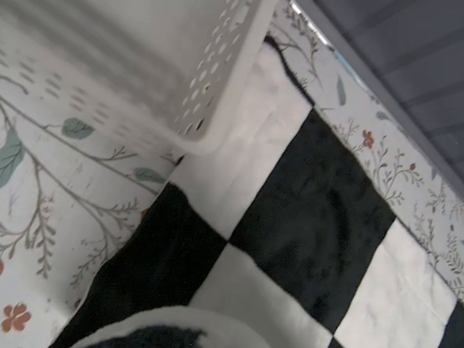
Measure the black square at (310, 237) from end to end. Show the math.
Real size ≈ 14.3 cm
Opposite edges: (280, 286), (358, 163)
Size in pixels = √((358 − 280)² + (286 − 163)²) = 146 px
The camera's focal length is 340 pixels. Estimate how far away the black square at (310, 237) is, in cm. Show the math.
Depth = focal length × real size ÷ size in pixels = 340 × 14.3 ÷ 146 = 33.3 cm
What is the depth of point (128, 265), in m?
0.24
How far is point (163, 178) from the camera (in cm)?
26.2
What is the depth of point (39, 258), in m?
0.22
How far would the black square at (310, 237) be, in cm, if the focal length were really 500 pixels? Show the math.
Depth = focal length × real size ÷ size in pixels = 500 × 14.3 ÷ 146 = 49.0 cm
